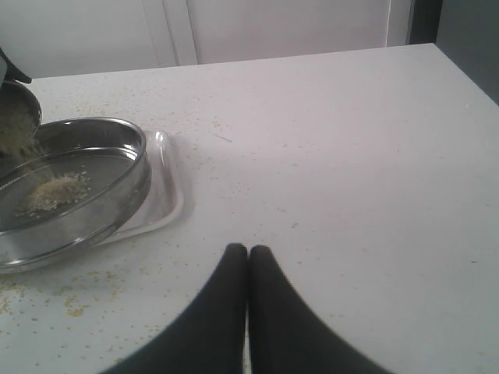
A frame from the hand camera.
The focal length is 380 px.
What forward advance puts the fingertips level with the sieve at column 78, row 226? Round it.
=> Approx. 0.19 m.
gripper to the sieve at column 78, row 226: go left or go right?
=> Pretty sure it's left.
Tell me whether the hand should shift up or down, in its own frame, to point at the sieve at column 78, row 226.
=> It's down in the gripper's frame.
